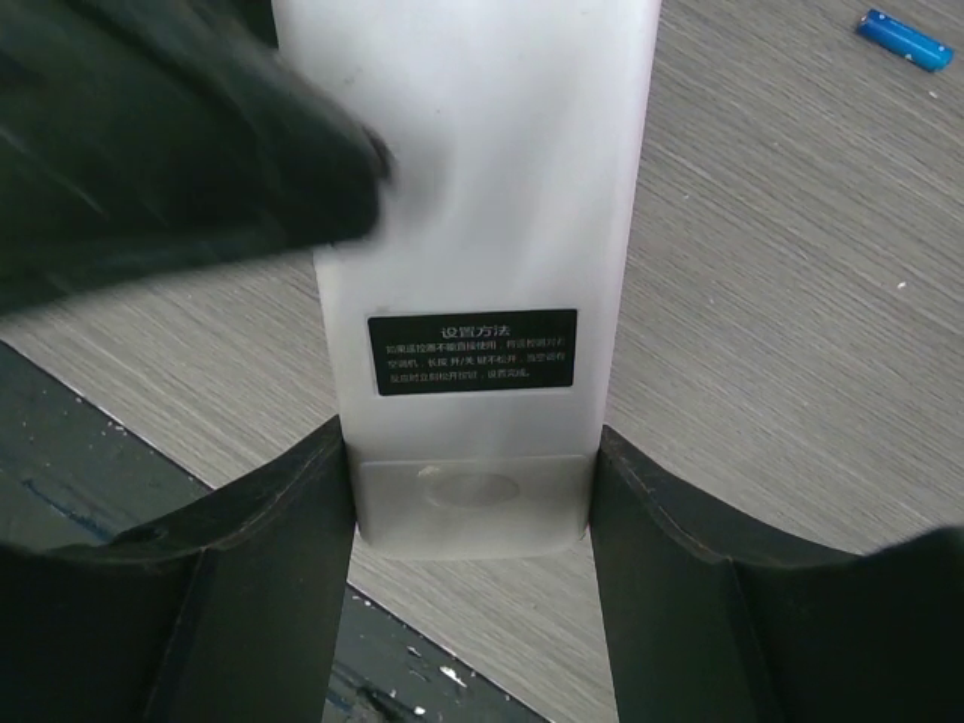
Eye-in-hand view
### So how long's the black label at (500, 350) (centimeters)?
Approximately 3.6 cm.

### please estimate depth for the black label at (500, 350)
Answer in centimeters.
Around 10.6 cm.

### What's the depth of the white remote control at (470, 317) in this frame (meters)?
Roughly 0.102 m from the viewpoint.

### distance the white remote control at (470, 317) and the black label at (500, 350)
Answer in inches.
Straight line: 0.3 in.

